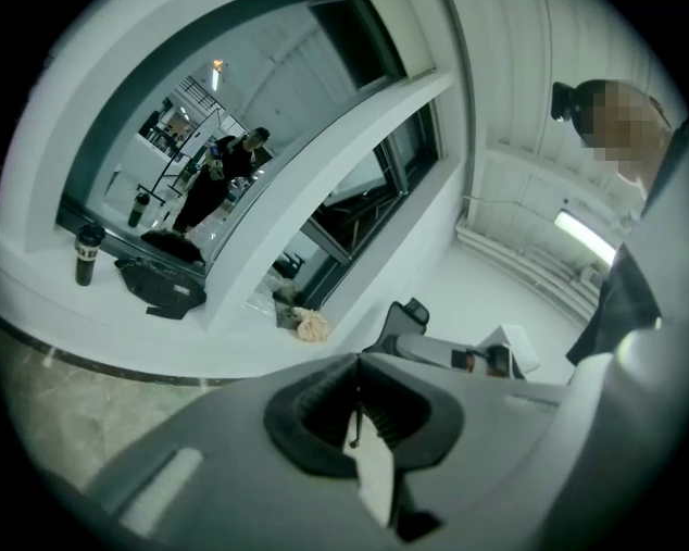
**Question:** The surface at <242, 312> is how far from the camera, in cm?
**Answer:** The camera is 75.1 centimeters from the surface at <242, 312>.

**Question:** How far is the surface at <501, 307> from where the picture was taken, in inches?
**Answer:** It's about 64.1 inches away.

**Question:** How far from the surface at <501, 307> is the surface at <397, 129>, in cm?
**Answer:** Around 240.5 centimeters, point to point.

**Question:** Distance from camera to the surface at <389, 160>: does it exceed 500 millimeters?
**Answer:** yes

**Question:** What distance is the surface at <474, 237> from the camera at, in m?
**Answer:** Depth: 1.781 meters.

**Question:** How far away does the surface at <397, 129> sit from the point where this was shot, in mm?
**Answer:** About 1069 millimeters from the camera.

